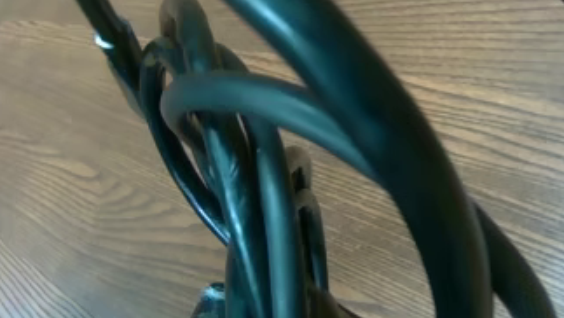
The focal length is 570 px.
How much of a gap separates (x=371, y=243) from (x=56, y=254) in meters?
0.364

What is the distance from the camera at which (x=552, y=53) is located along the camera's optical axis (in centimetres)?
36.9

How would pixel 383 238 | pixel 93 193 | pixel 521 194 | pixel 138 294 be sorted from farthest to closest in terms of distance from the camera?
pixel 93 193 → pixel 138 294 → pixel 383 238 → pixel 521 194

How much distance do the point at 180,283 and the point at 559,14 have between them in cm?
36.0

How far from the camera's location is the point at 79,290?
1.851 ft

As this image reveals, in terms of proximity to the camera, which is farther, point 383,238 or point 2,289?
point 2,289

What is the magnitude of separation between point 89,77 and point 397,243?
0.468 meters

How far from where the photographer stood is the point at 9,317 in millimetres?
614

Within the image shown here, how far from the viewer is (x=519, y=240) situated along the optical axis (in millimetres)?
344

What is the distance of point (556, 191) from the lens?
340 millimetres

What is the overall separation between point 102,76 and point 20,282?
248 millimetres

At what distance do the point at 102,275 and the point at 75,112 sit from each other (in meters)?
0.227

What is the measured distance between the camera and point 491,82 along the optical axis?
15.23 inches

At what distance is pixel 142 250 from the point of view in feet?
1.749

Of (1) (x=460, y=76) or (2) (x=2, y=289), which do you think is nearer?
(1) (x=460, y=76)

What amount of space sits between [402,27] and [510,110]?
11.9cm

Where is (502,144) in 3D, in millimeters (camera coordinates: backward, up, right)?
(-369, 10, 144)

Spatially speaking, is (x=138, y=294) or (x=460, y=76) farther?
(x=138, y=294)

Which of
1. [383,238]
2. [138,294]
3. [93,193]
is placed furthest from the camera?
[93,193]

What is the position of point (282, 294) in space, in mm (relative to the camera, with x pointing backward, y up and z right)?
(-76, -18, 0)

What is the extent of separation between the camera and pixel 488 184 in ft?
1.199

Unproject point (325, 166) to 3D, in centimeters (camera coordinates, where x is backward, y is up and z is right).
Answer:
(-44.3, -0.5, 3.4)

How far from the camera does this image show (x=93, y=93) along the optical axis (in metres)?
0.680
